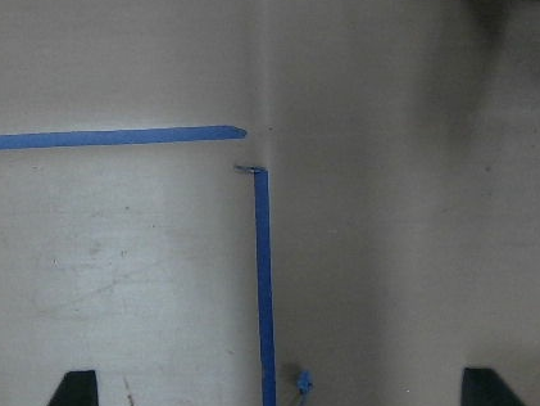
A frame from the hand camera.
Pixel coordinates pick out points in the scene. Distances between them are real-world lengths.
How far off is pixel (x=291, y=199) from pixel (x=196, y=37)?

Approx. 132 millimetres

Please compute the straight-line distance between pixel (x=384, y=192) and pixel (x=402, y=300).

Approx. 80 millimetres

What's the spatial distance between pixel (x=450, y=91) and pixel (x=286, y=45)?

Approx. 120 millimetres

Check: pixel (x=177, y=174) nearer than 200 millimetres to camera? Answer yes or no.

No

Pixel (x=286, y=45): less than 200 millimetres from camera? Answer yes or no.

No

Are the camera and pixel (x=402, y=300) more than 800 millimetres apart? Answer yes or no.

No

